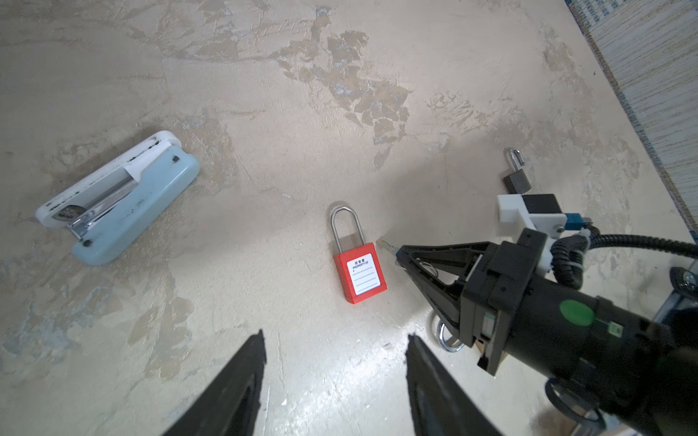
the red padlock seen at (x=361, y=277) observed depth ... 0.232m
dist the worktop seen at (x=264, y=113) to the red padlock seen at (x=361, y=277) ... 0.185m
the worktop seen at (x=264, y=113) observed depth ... 0.258m
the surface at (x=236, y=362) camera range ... 0.078m
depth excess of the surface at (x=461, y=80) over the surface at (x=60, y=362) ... 0.173m
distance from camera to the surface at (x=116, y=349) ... 0.188m
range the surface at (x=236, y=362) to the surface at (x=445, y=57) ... 0.416m
